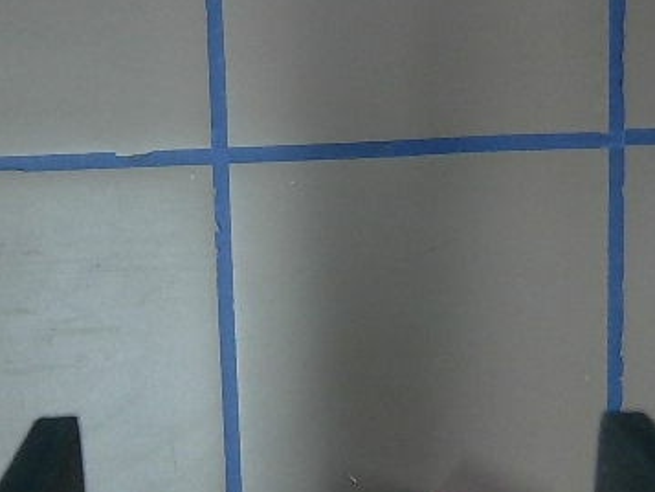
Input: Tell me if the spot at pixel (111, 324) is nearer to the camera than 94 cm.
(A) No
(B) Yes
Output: (B)
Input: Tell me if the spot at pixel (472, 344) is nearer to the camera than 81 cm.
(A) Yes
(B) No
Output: (A)
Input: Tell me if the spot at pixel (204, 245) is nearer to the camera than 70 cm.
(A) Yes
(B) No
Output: (A)
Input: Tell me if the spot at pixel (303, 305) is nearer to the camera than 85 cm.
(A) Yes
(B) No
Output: (A)
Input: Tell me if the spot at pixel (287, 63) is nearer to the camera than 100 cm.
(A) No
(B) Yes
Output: (B)
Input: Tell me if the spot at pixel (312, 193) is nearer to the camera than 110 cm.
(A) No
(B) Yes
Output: (B)
